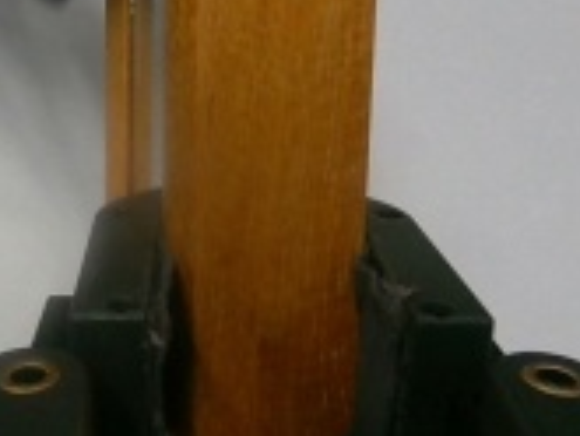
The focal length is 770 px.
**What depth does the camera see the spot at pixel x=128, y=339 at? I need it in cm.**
7.2 centimeters

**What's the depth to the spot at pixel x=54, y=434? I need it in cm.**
6.0 centimeters

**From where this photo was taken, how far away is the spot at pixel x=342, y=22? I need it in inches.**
3.1 inches

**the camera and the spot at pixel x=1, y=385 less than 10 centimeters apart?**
yep

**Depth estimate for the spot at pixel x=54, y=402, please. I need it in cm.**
6.4 centimeters

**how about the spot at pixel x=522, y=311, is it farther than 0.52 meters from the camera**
nope

